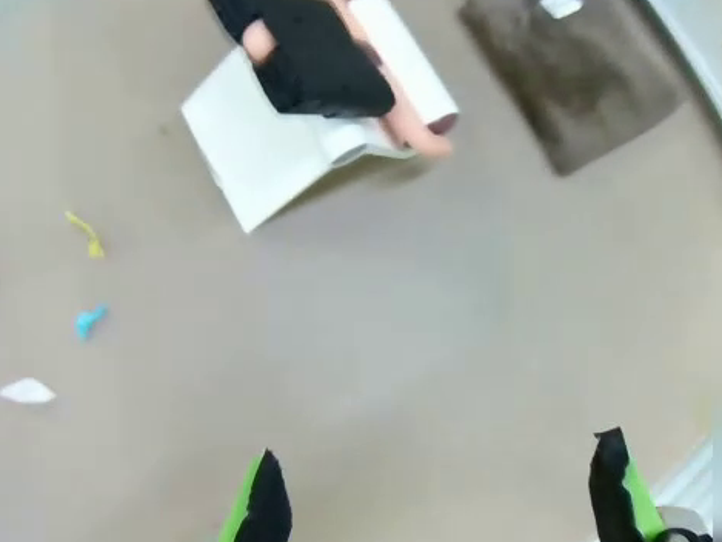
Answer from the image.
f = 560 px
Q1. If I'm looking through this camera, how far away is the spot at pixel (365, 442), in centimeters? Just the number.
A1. 35.6

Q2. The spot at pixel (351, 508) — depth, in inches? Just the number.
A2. 13.6

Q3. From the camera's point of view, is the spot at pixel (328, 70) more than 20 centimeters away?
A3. Yes.

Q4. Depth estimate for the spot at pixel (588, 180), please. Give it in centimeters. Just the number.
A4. 42.0

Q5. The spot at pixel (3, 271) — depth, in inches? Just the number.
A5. 12.9

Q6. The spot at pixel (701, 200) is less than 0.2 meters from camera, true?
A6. No.

